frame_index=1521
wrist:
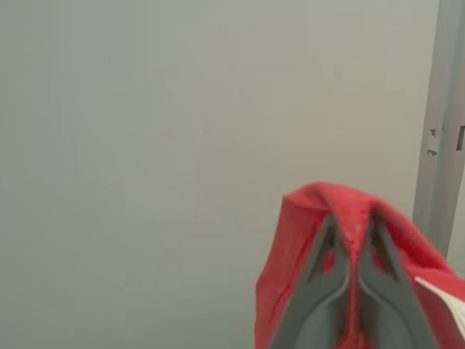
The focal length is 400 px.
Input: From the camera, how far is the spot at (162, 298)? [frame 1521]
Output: about 517mm
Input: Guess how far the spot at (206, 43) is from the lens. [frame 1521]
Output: about 421mm
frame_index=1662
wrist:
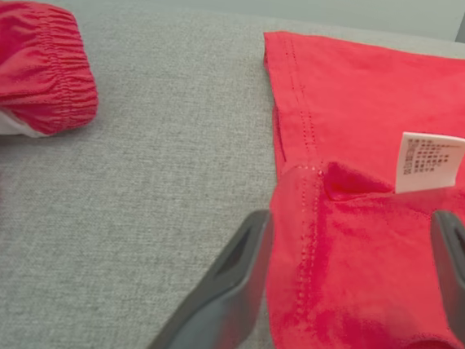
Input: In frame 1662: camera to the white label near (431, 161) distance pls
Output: about 136mm
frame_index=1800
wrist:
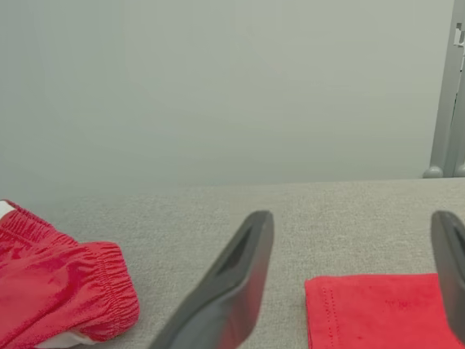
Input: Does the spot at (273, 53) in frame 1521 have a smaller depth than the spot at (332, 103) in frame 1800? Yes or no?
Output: yes
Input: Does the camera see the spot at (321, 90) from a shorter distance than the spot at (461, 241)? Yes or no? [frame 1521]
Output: yes
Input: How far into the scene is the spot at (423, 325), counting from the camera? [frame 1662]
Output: about 116mm
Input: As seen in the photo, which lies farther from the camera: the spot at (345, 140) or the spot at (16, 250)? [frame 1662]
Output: the spot at (345, 140)
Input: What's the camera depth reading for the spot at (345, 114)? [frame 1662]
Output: about 215mm
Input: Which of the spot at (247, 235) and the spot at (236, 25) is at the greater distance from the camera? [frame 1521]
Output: the spot at (247, 235)
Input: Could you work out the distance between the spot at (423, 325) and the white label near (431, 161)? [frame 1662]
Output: about 59mm
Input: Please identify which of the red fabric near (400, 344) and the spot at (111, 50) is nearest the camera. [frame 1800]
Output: the red fabric near (400, 344)
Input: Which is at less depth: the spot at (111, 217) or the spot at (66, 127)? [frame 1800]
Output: the spot at (111, 217)
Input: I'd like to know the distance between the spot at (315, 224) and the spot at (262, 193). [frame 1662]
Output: about 46mm
